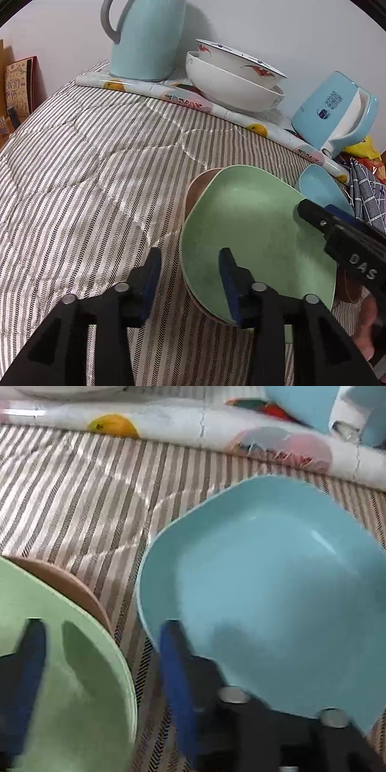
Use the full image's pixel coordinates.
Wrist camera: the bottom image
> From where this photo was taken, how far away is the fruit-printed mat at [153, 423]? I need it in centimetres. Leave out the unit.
22.1
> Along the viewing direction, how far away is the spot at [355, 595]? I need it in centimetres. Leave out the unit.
19.0
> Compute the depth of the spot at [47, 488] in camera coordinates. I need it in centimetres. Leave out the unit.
20.2
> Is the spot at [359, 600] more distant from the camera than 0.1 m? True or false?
true
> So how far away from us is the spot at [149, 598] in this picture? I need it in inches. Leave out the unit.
6.1
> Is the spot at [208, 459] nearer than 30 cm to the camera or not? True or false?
true
